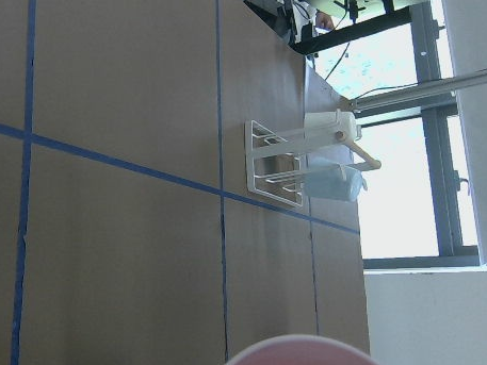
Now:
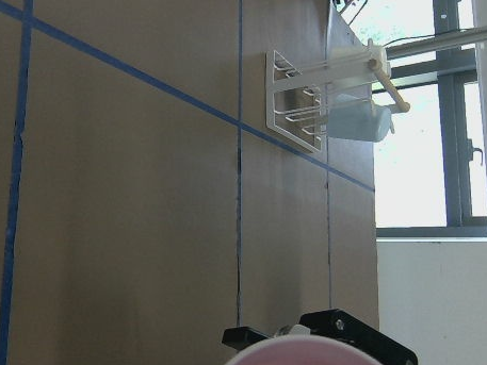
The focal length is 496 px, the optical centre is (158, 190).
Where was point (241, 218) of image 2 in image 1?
[226, 280]
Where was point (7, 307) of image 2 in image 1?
out of view
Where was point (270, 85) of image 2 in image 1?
[249, 152]
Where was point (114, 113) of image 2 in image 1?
[105, 204]
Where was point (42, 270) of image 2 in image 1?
[44, 354]
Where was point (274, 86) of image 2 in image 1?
[254, 153]
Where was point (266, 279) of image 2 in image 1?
[253, 334]
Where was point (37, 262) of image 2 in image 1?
[41, 347]
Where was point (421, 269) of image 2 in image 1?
[416, 300]
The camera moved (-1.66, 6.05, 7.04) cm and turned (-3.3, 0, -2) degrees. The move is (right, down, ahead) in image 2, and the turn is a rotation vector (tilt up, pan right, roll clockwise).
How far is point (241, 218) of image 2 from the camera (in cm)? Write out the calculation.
Same point in image 1: (226, 280)
Lens distortion: small
With the camera's turn undone = (226, 280) rotated by (3.3, 0, 2) degrees = (223, 253)
Parallax in y = 253 − 218 = 35 px
Pixels from centre = 253 − 190 = 63 px
Depth = (focal length × move down − pixels from centre × move ahead) / parallax = (496 × 6.05 − 63 × 7.04) / 35 = (3000.8 − 443.52) / 35 = 2557.28 / 35 = 73.1 cm
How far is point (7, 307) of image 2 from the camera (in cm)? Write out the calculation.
Same point in image 1: out of view, so can't triangulate
Depth ≈ 39.5 cm
